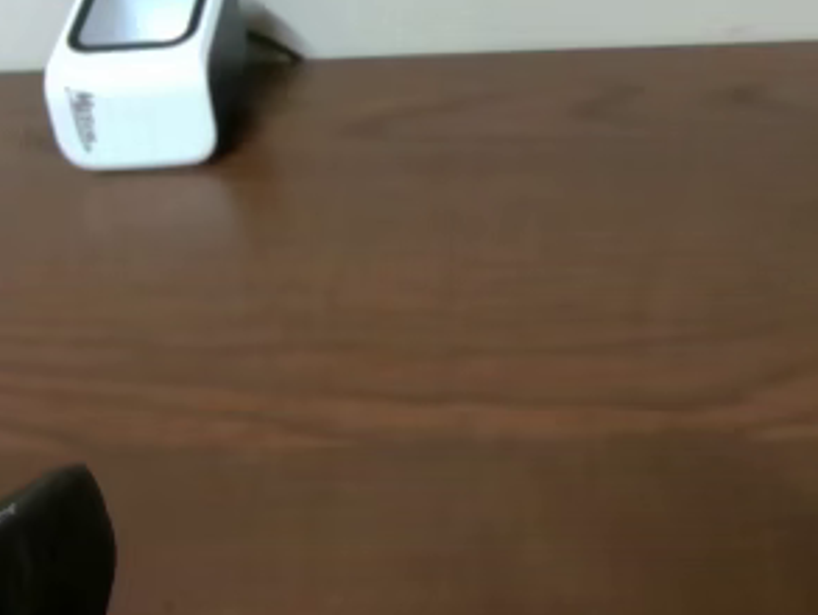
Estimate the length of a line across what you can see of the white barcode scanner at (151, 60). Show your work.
Real size ~ 10.1 cm
Edge pixels: (51, 60), (244, 60)
Size in the image = 244 - 51 = 193 px
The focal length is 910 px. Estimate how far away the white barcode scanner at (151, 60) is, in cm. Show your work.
Distance = focal length * real size / size in the image = 910 * 10.1 / 193 = 47.6 cm
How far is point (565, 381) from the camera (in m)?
0.340
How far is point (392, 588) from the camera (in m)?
0.269
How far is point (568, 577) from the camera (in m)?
0.269
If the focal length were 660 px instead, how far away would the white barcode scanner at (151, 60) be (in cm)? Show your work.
Distance = focal length * real size / size in the image = 660 * 10.1 / 193 = 34.5 cm
